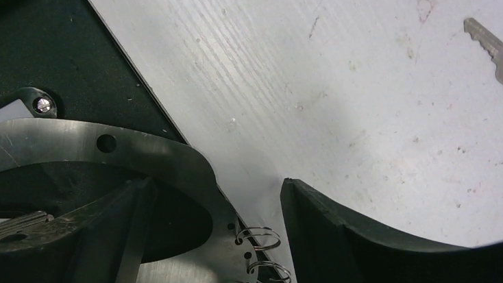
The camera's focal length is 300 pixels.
Measured only along the gripper's pointing direction, how far away from the fingertips is the silver key at (473, 25)? (in centimeters) 7.2 cm
So is the silver key at (473, 25) left of the fingers, or right of them? right
